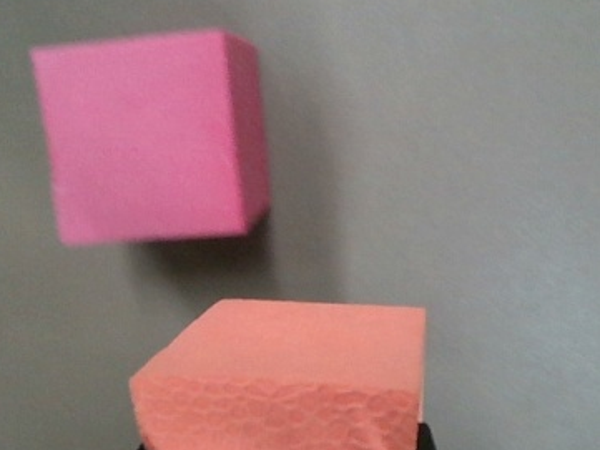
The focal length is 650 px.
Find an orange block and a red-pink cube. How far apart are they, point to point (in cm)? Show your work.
Orange block: pixel (278, 410), depth ≈ 12.9 cm
Red-pink cube: pixel (152, 117), depth ≈ 19.0 cm
Gap in the image plane ≈ 8.2 cm
Depth gap = 19.0 - 12.9 = 6.1 cm
Straight-line distance = √(gap in the image plane² + depth gap²) = √(8.2² + 6.1²) = 10.2 cm
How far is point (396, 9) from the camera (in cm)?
23.8
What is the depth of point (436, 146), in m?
0.247
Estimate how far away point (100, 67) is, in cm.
18.8
